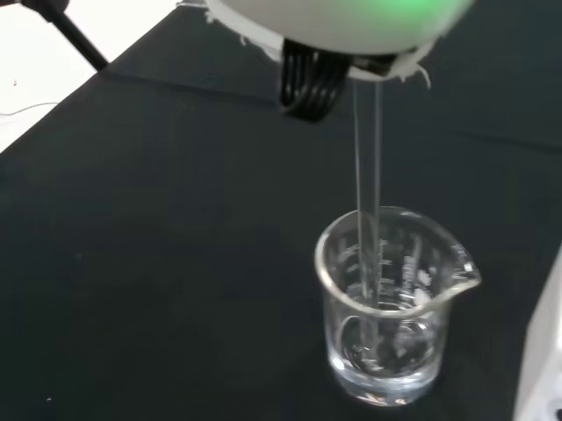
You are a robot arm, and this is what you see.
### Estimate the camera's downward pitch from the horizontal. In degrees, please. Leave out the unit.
45

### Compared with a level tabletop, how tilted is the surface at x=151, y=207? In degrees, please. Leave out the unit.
0

